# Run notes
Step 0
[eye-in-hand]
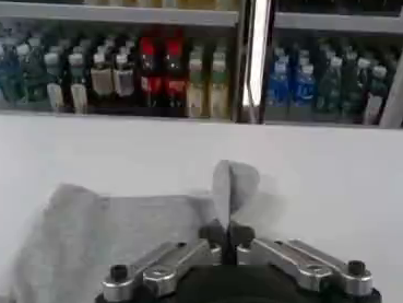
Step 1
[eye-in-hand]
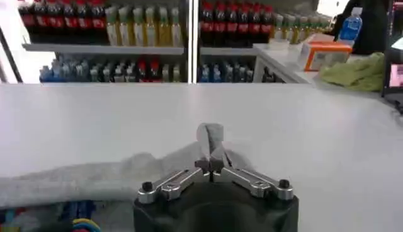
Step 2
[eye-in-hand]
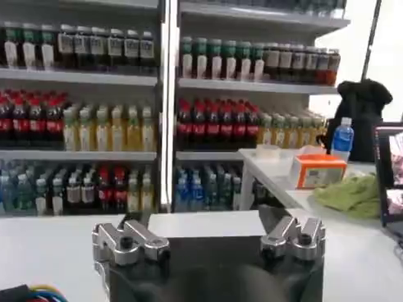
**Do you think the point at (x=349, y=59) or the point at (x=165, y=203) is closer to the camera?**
The point at (x=165, y=203).

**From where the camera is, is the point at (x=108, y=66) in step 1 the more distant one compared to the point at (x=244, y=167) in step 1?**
Yes.

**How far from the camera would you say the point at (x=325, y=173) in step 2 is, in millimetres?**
827 mm.

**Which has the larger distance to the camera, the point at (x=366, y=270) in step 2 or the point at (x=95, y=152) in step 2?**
The point at (x=95, y=152) in step 2.

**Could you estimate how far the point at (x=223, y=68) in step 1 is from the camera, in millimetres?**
1405 mm.

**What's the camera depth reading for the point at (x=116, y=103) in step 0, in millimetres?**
1122 mm.

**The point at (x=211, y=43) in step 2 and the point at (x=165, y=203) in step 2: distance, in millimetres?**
807 mm.

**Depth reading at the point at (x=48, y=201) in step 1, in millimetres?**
218 mm.

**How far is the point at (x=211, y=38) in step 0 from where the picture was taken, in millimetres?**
1073 mm.

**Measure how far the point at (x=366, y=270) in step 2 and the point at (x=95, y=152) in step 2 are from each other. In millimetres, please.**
1153 mm.

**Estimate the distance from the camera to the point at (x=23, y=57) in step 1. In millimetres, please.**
1252 mm.

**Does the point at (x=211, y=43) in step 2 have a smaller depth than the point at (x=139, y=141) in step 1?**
No.

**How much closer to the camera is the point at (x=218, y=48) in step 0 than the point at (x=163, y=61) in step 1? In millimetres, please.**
336 mm.

